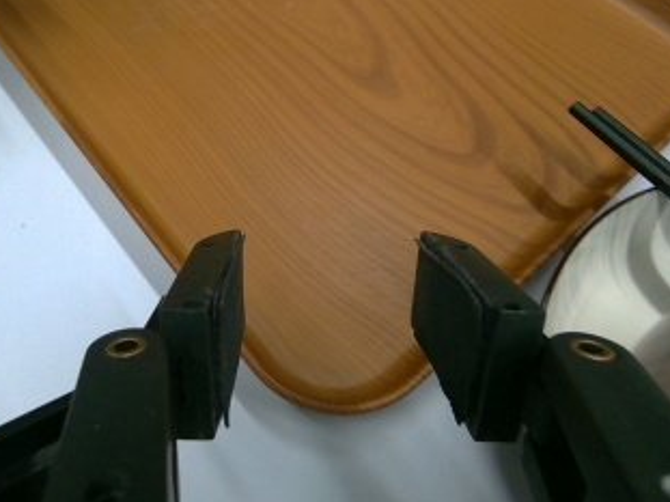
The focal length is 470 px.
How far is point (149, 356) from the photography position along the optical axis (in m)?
0.07

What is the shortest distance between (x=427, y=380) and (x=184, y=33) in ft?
0.57

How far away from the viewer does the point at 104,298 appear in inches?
5.88

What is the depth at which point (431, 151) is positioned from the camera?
0.19 m

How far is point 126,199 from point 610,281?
0.17 metres

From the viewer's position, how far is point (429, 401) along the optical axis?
151 mm

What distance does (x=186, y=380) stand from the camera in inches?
2.89

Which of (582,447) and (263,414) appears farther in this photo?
(263,414)

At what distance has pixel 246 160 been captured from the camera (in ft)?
0.58

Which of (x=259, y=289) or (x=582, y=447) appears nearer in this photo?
(x=582, y=447)

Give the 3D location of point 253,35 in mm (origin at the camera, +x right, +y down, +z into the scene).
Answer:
(-37, -96, 205)

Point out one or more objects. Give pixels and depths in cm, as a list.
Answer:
- chopsticks (662, 173): 16.0 cm

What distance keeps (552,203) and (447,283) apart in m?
0.12

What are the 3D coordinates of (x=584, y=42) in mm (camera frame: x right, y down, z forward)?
(117, -99, 233)

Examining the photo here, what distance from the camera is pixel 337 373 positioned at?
0.488ft

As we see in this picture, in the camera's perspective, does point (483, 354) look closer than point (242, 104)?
Yes

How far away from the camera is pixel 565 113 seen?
0.693 ft

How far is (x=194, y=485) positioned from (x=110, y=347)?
0.08m
